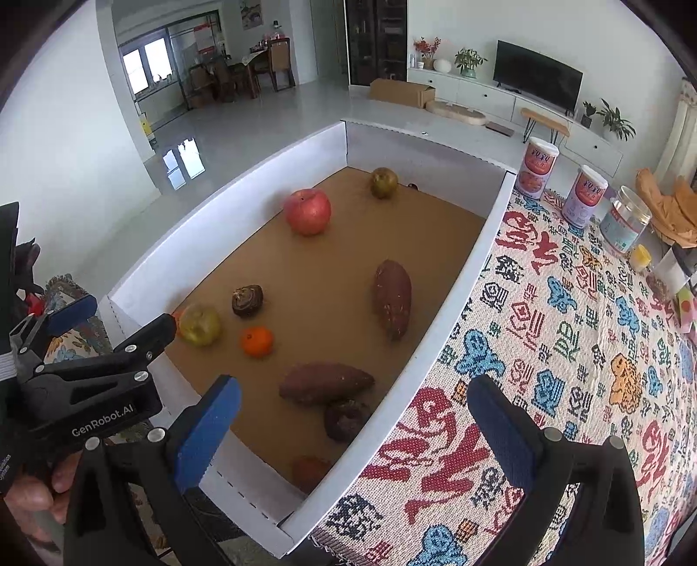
Operator: Could you tell me how long the sweet potato at (320, 382) is in the real world? Roughly is fine. Don't use digits.
Robot: Nine centimetres
Operator: In this image, which is closer: the brown fruit at (383, 180) or the sweet potato at (320, 382)?
Robot: The sweet potato
Operator: Find the distance between the brown fruit at (383, 180) and the sweet potato at (320, 382). Roughly is fine. Don't use digits.
Robot: Thirty-one centimetres
